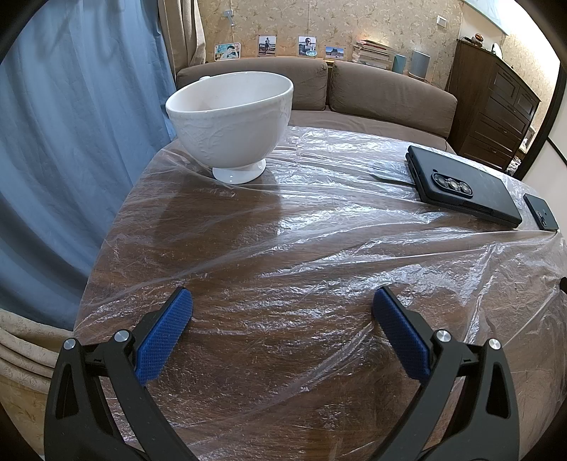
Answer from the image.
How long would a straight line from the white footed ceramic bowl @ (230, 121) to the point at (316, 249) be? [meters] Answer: 0.086
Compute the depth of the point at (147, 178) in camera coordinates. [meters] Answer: 0.163
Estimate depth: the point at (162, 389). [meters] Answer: 0.075
